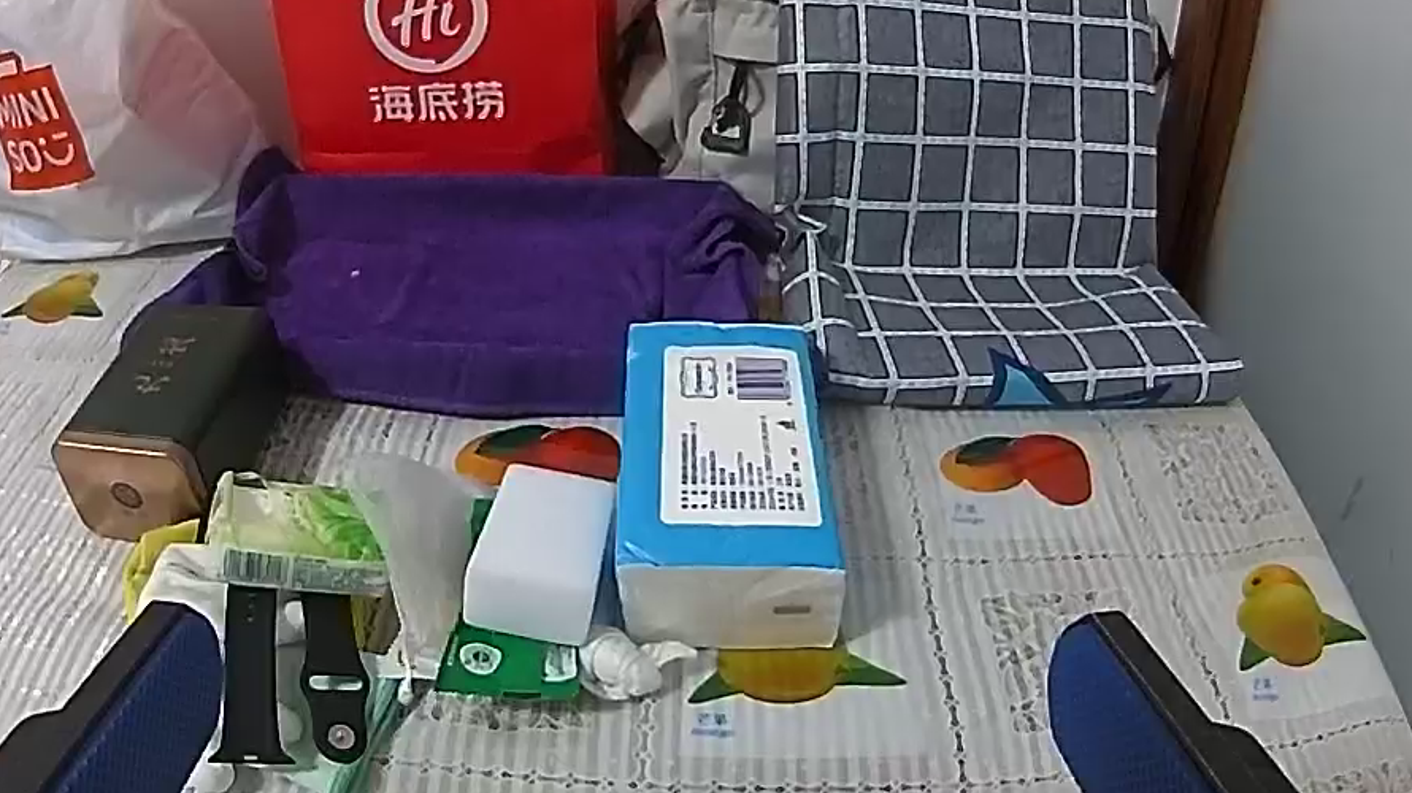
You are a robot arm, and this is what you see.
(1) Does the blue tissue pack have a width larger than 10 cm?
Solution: no
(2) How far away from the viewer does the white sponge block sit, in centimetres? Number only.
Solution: 37.4
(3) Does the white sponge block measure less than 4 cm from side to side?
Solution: no
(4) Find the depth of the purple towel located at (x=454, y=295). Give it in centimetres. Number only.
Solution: 61.2
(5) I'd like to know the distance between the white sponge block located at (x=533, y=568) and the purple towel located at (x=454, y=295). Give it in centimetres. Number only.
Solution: 27.5
